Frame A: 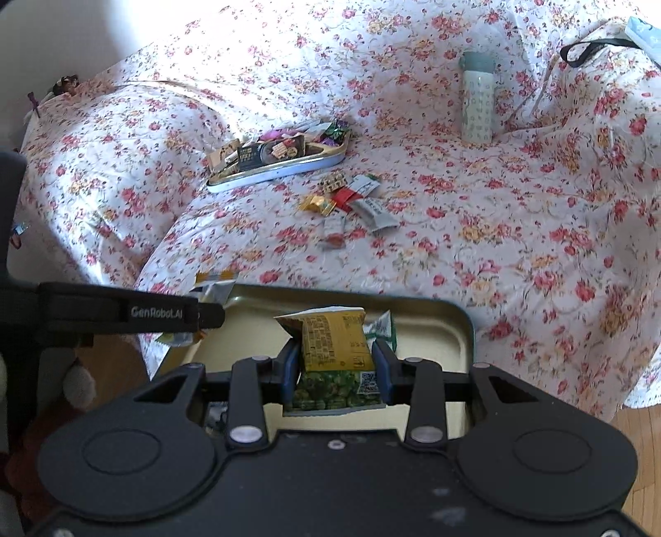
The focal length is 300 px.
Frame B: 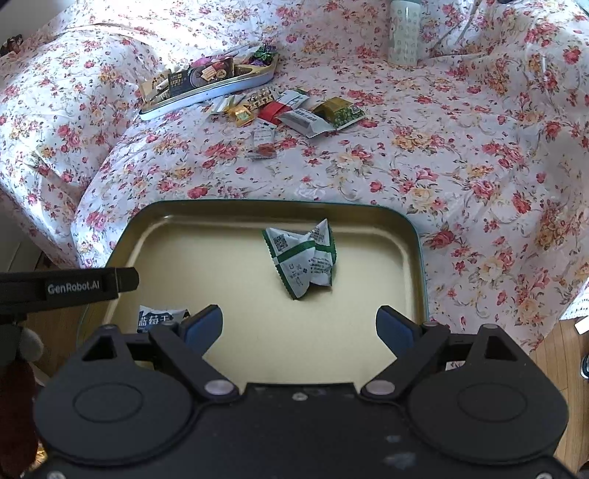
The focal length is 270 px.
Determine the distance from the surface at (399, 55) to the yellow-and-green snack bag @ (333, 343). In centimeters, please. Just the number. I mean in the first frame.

59.2

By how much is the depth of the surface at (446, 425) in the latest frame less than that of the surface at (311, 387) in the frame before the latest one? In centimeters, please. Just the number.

7.6

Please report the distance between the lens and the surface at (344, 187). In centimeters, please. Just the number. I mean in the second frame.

27.4

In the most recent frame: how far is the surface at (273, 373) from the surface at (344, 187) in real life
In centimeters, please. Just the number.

18.8

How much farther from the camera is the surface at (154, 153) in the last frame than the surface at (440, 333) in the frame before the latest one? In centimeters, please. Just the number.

9.6

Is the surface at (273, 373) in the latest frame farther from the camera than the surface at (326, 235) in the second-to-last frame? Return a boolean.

False

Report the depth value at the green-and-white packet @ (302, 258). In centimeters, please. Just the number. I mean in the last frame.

22.6

